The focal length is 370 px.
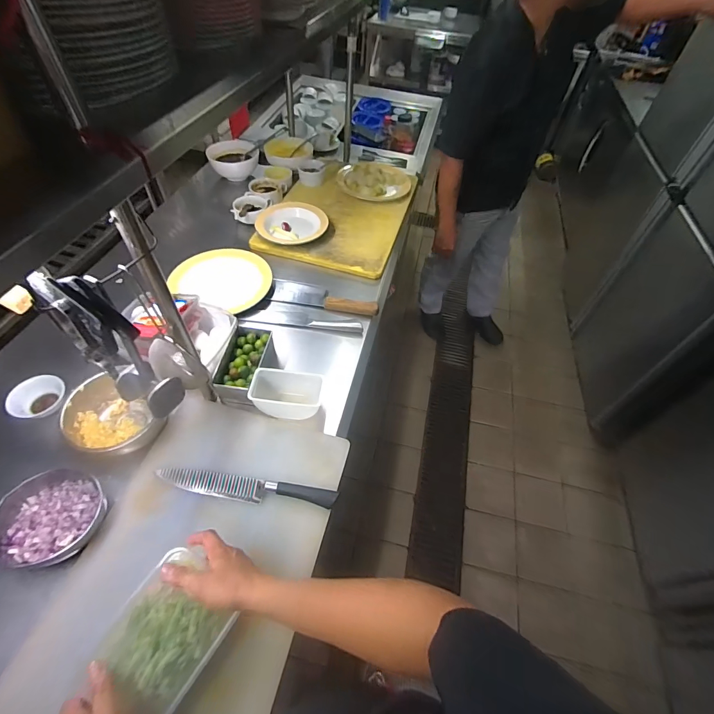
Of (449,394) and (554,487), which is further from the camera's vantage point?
(449,394)

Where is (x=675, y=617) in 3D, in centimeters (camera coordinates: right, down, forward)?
(92.7, 75.8, 106.5)

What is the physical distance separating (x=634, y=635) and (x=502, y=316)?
1437mm

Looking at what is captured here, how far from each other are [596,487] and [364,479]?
2.983 feet

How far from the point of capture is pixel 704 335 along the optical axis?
1.121 metres

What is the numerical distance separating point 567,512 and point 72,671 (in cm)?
151.6

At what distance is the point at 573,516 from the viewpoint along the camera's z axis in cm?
139.4

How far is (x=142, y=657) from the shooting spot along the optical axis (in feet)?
1.382

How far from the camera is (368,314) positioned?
91.3 centimetres

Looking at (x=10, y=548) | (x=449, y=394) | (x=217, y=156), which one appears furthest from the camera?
(x=449, y=394)

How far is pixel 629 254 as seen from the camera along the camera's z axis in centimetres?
156.6

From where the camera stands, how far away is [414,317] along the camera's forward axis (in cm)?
200.9

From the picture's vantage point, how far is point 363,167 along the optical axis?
4.192ft

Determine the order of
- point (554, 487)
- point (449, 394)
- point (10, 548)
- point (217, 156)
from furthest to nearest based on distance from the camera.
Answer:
point (449, 394), point (554, 487), point (217, 156), point (10, 548)

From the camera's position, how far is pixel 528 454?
157.2cm

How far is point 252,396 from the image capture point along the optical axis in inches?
26.87

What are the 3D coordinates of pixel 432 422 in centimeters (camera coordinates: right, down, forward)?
(33.8, 29.5, 163.8)

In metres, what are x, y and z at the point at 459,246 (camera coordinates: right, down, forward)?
(0.452, -0.486, 1.614)

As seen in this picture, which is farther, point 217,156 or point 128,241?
point 217,156

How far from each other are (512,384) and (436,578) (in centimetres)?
94.0

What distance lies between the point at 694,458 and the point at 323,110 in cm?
199.6

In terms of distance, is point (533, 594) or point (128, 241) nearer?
point (128, 241)

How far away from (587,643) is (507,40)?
1871mm
